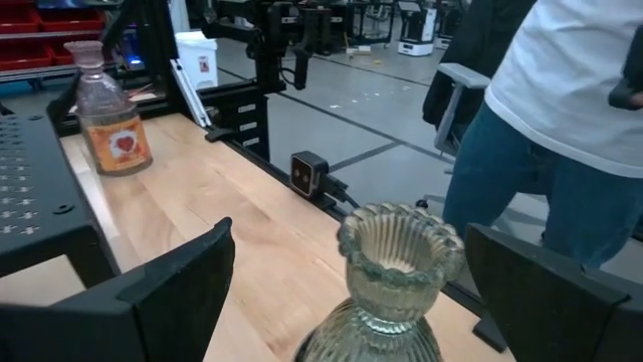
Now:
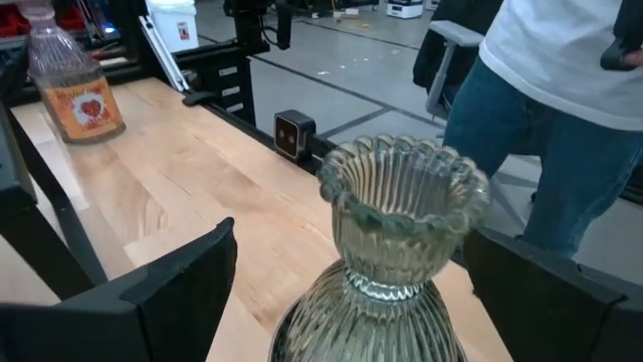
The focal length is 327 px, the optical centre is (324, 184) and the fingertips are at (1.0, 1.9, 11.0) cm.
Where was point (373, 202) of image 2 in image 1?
[378, 255]
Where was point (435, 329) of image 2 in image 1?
[426, 360]
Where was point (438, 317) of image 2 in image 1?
[429, 350]
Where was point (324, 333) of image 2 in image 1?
[335, 359]
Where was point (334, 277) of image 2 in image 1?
[344, 312]
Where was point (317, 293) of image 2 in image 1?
[330, 325]
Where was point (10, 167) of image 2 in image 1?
[80, 207]
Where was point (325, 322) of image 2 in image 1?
[336, 350]
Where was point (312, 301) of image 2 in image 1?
[326, 332]
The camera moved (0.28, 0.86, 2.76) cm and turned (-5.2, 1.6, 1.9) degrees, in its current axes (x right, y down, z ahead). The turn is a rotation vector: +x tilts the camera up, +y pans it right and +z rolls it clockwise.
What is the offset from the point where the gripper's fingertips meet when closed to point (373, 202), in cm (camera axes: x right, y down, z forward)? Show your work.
In image 1: (378, 255)
Lens distortion: small
With the camera's turn undone = (378, 255) rotated by (5.2, -1.6, -1.9) degrees = (370, 223)
Disparity in y = 223 − 202 = 21 px
Pixels from centre = 223 − 184 = 39 px
Depth = (focal length × move down − pixels from centre × move ahead) / disparity = (327 × 0.86 − 39 × 2.76) / 21 = (281.22 − 107.64) / 21 = 173.58 / 21 = 8.3 cm
Right of the camera = (x − centre x) × depth / focal length = (373 − 324) × 8.3 / 327 = 1.2 cm
Down from the camera = (y − centre y) × depth / focal length = (202 − 184) × 8.3 / 327 = 0.5 cm
From the fingertips = (right, down, depth) − fingertips = (1.2, 0.5, 8.3) − (1.0, 1.9, 11.0) = (0.2, -1.4, -2.7) cm
Would closing now pinch that exact spot? no
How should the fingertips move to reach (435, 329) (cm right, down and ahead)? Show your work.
In image 1: (426, 360)
Lens distortion: small
With the camera's turn undone = (426, 360) rotated by (5.2, -1.6, -1.9) degrees = (417, 319)
Disparity in x = 417 − 435 = -18 px
Pixels from centre = 417 − 324 = 93 px
Depth = (focal length × move right − pixels from centre × move ahead) / disparity = (327 × 0.28 − 93 × 2.76) / (-18) = (91.56 − 256.68) / (-18) = -165.12 / (-18) = 9.2 cm
Right of the camera = (x − centre x) × depth / focal length = (435 − 324) × 9.2 / 327 = 3.1 cm
Down from the camera = (y − centre y) × depth / focal length = (329 − 184) × 9.2 / 327 = 4.1 cm
From the fingertips = (right, down, depth) − fingertips = (3.1, 4.1, 9.2) − (1.0, 1.9, 11.0) = (2.1, 2.2, -1.8) cm
Would closing now pinch that exact spot? maybe
